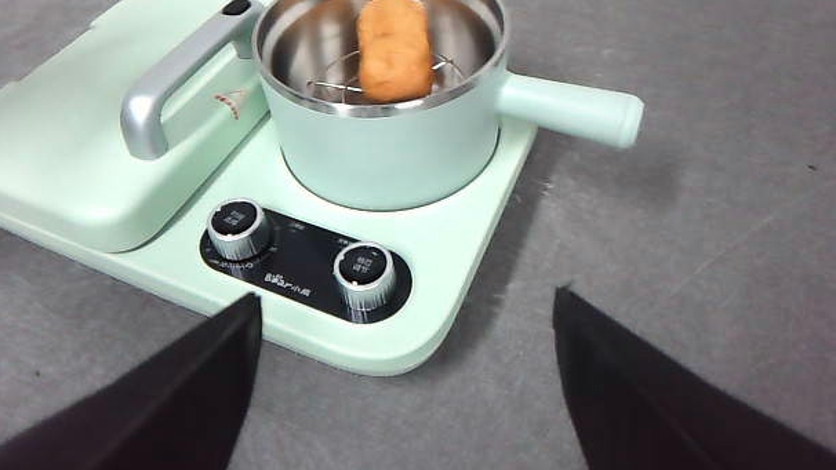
Was the camera aimed too far left to have the lid centred?
no

If you flipped this picture across its horizontal axis, on which side of the lid would the orange-brown potato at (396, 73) be: right or left?
right

